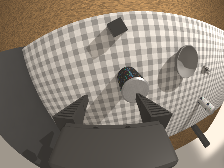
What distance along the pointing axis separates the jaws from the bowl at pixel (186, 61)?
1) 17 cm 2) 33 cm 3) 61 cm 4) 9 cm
1
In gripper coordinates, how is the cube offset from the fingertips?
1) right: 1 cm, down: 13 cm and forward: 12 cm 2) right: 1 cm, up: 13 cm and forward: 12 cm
2
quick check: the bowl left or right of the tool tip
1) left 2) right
2
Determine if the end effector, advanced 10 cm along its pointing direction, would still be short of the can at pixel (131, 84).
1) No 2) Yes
1
